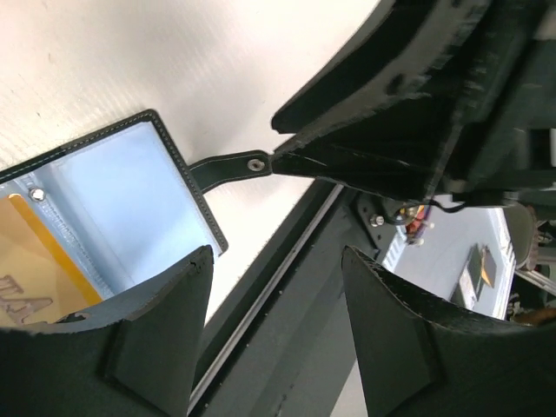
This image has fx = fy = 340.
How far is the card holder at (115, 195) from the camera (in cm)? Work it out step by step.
Real size ≈ 8.4 cm
Opposite edges: (37, 245), (192, 178)
Size in pixels = sqrt((192 - 37)^2 + (245 - 178)^2) = 169 px
Depth = focal length * real size / size in pixels = 340 * 8.4 / 169 = 16.9 cm
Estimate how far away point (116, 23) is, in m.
0.191
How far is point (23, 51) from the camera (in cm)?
16.0
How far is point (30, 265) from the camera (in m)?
0.151
